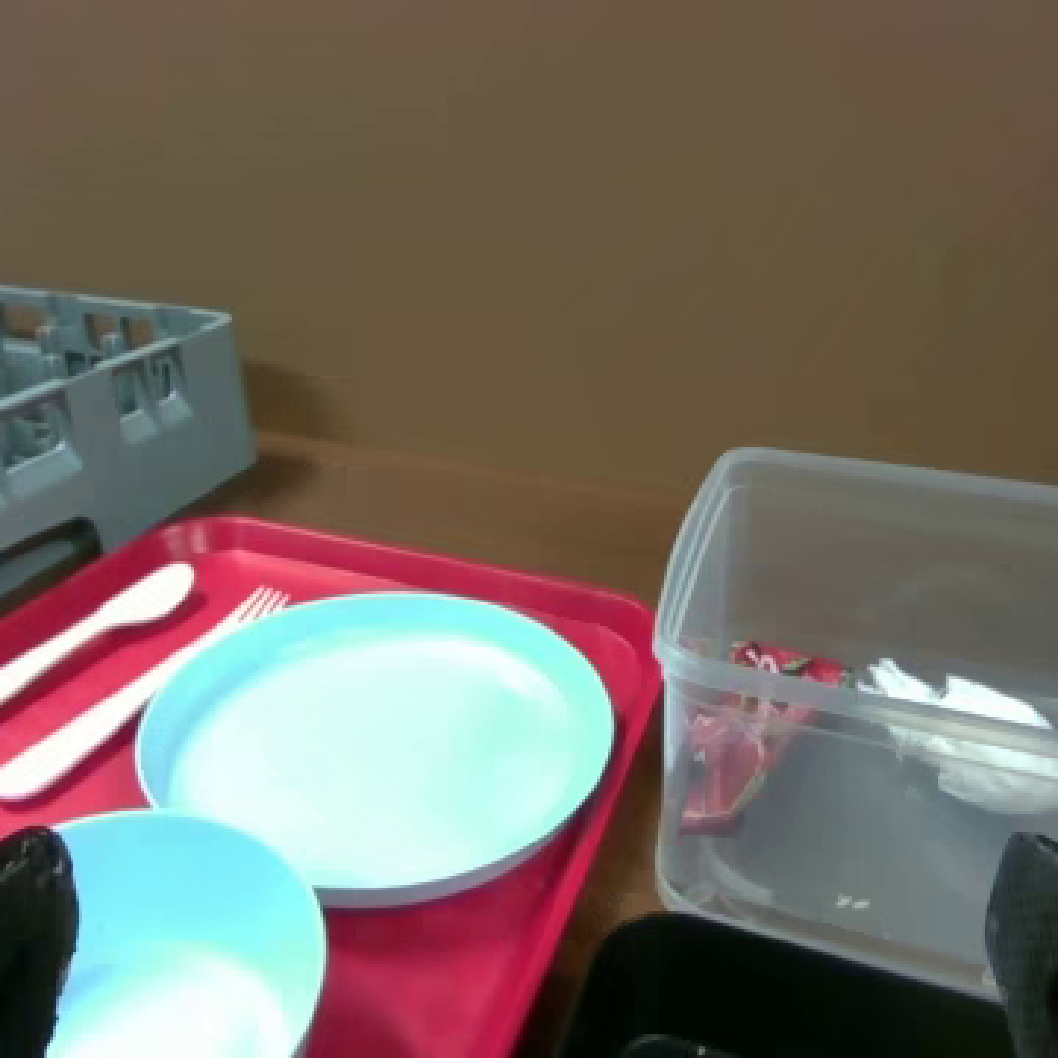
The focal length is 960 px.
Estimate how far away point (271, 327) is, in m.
0.68
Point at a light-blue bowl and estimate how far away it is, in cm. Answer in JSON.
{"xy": [198, 965], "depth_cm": 28.3}
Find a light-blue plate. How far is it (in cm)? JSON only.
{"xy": [380, 730], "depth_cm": 39.6}
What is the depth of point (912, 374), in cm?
55.8
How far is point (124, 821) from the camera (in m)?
0.28
